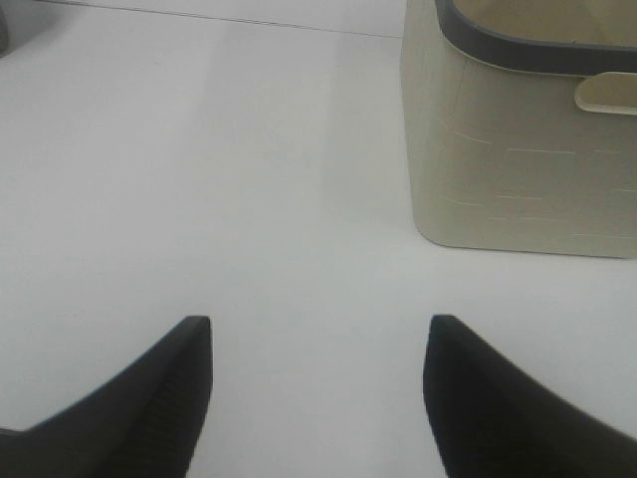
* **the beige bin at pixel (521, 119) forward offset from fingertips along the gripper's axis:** 22.7 cm
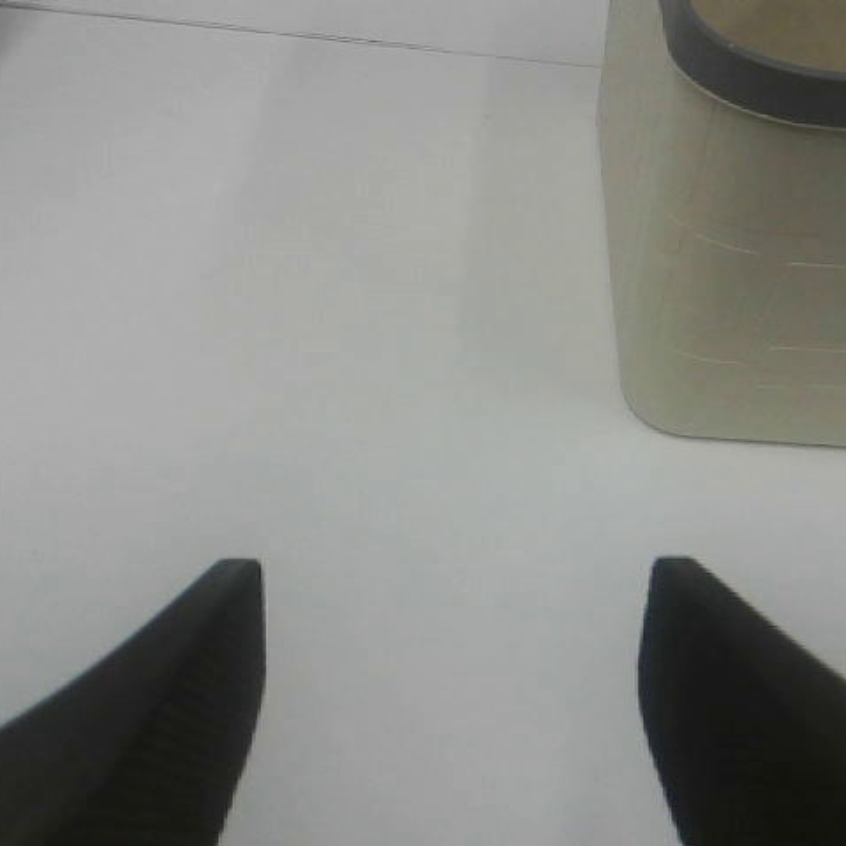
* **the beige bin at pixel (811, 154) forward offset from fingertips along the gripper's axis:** 21.4 cm
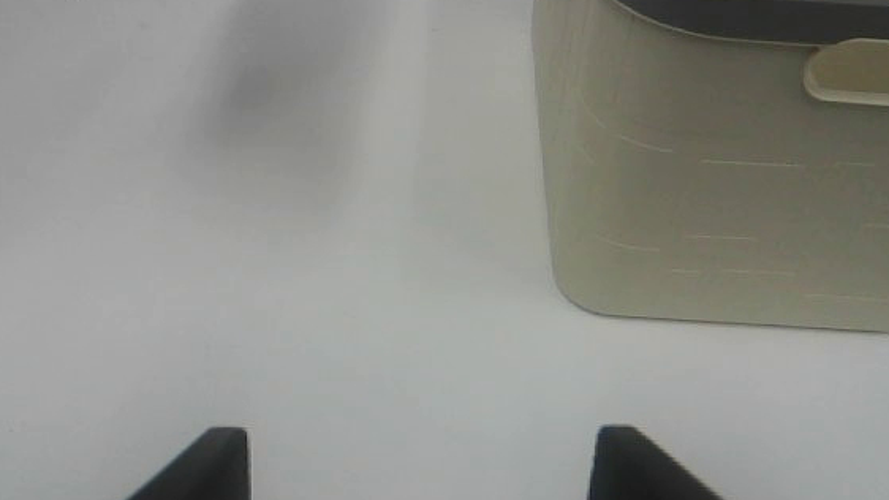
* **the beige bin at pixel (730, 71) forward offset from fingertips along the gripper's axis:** 21.7 cm
